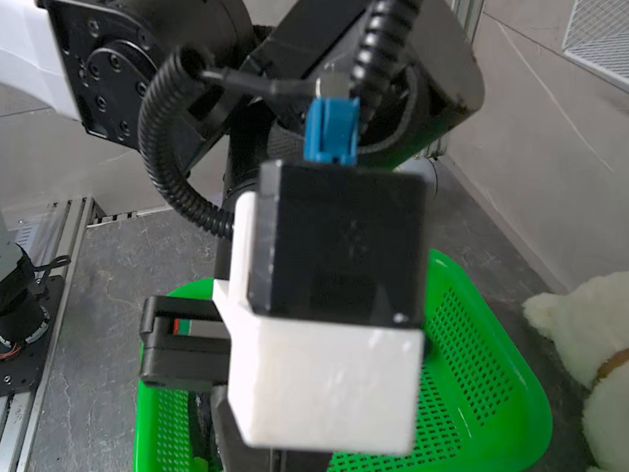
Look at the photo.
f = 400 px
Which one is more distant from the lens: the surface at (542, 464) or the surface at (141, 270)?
the surface at (141, 270)
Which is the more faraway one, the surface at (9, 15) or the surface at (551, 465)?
the surface at (551, 465)
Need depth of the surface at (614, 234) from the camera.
roughly 53.3cm
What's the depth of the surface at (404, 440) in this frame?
roughly 6.7cm
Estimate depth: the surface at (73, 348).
roughly 51.6cm
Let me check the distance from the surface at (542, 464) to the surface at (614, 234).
roughly 27.7cm
